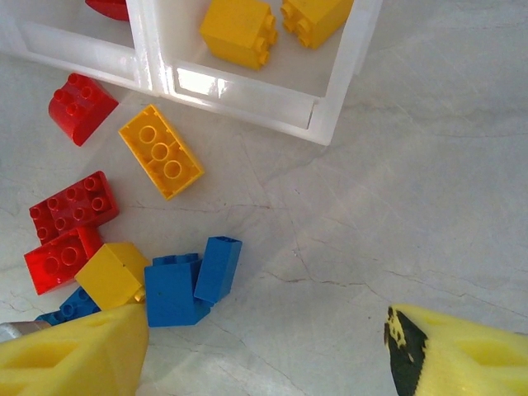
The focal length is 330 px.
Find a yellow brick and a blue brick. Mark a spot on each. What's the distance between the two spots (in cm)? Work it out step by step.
Yellow brick: pixel (239, 32), depth: about 20.7 cm
Blue brick: pixel (173, 305), depth: about 20.2 cm
Gap in the image plane: about 17.8 cm
Depth gap = 20.7 - 20.2 = 0.5 cm
Distance = sqrt(gap in the image plane^2 + depth gap^2) = sqrt(17.8^2 + 0.5^2) = 17.8 cm
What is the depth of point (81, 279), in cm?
21.4
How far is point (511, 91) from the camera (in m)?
0.211
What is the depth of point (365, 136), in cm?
22.4
